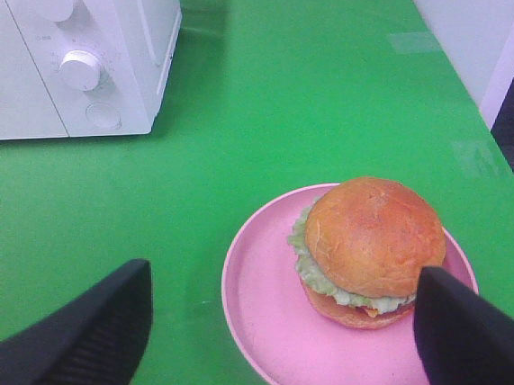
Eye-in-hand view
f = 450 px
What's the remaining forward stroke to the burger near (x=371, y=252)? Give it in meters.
0.171m

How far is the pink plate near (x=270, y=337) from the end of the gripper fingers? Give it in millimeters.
261mm

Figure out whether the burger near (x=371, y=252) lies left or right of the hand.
right

